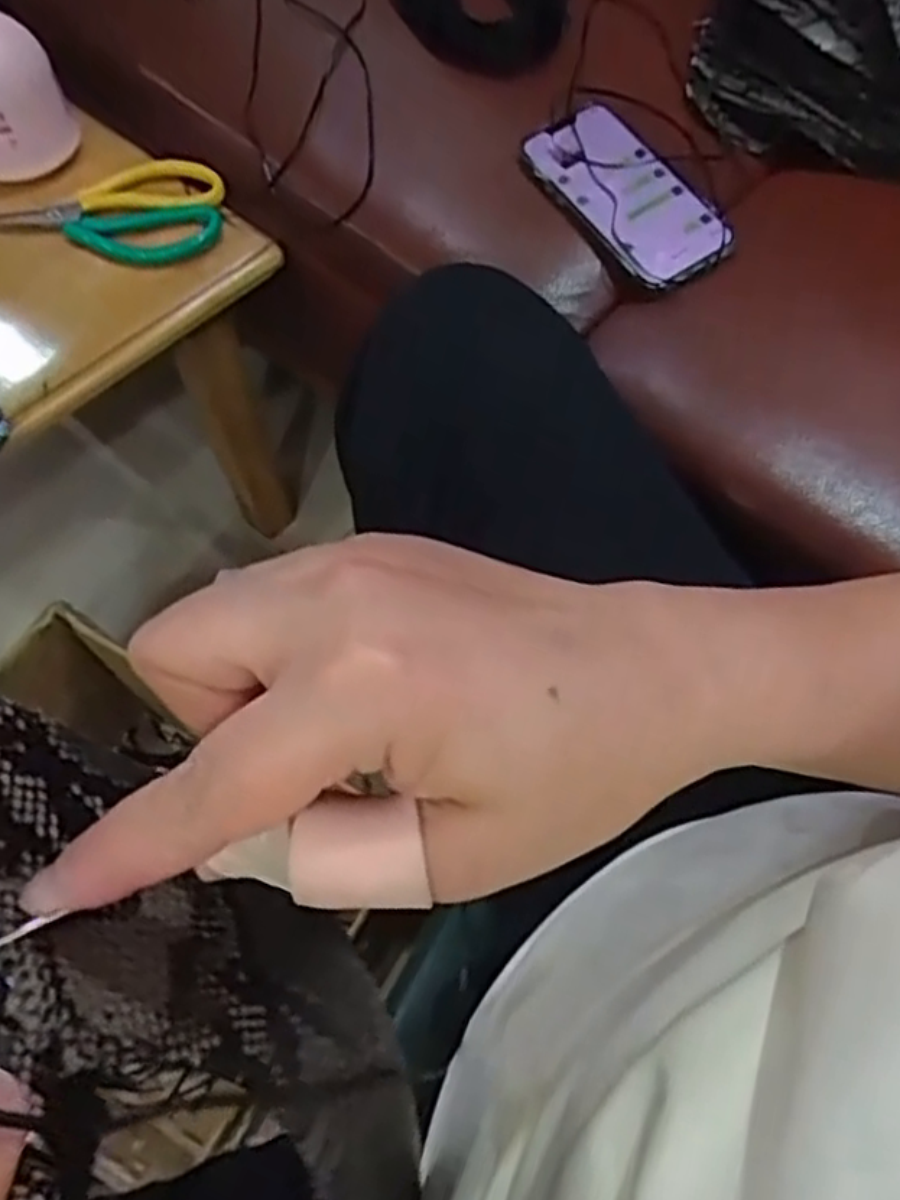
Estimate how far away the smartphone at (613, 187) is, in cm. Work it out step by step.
Edges: (556, 125), (704, 272)
Real size across the line of sight ≈ 14.4 cm
Size in the image = √((704 - 556)² + (272 - 125)²) = 209 px
Focal length ≈ 930 px
Depth = focal length · real size / size in the image = 930 · 14.4 / 209 = 64.1 cm
